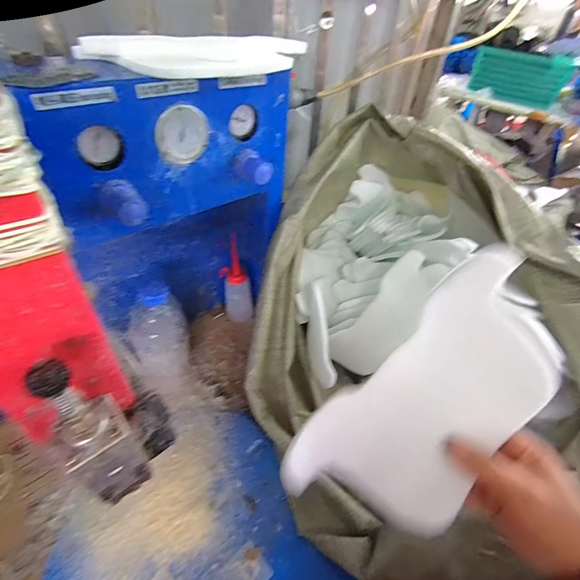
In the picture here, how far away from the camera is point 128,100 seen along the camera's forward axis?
311 millimetres

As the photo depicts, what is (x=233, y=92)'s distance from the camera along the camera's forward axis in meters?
0.378

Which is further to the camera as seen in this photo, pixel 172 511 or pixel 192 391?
pixel 192 391

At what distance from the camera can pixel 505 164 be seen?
188.3 centimetres

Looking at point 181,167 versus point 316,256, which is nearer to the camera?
point 181,167

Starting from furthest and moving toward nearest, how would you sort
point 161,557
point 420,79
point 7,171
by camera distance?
point 420,79, point 161,557, point 7,171

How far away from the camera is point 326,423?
0.993 feet

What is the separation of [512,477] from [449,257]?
0.359 metres

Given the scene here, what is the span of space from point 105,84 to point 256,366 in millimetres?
369

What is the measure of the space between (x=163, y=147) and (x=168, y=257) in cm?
25.6

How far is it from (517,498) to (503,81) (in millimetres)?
2461

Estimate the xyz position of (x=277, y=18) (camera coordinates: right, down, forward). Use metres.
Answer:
(-0.018, -0.408, 0.515)

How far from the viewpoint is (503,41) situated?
1.897 metres

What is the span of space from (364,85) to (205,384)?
68.5 centimetres

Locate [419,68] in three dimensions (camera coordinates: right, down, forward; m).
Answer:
(0.294, -0.503, 0.779)

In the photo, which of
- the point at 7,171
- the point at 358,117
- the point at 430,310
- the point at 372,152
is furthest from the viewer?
the point at 372,152

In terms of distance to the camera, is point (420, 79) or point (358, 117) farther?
point (420, 79)

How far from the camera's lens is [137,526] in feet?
1.402

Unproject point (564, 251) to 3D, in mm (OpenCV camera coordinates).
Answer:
(431, -61, 538)

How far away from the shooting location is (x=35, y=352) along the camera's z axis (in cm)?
17.2

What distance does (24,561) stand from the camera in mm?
399

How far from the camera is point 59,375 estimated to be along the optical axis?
0.540 feet

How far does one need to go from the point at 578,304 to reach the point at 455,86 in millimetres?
2178
